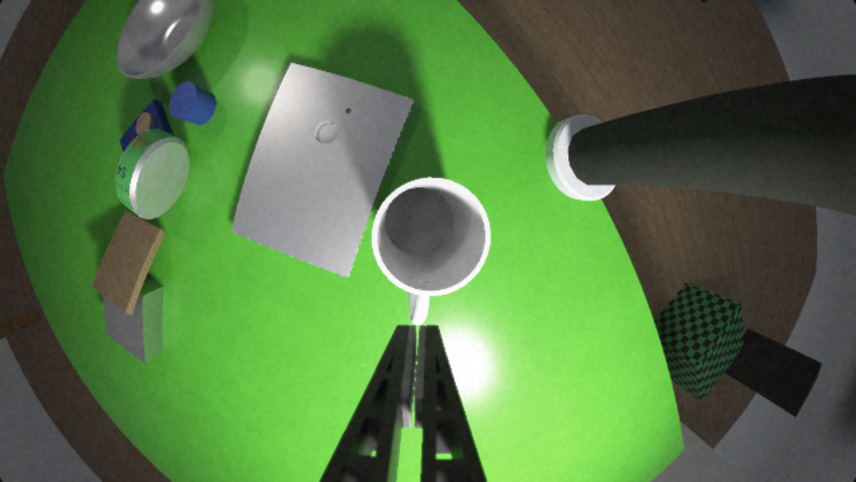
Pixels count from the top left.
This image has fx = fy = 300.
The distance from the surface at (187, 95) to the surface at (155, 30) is 15.9 centimetres.
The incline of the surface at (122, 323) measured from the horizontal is 0°.
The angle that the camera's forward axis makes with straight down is 10°.
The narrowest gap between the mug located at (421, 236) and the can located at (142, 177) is 21.3 centimetres.
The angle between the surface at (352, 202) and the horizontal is 0°.
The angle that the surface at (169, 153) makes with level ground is 90°.
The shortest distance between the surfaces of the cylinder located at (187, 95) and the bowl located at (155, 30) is 2.8 centimetres.
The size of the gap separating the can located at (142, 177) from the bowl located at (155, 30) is 6.3 centimetres.
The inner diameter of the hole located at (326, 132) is 2.1 centimetres.
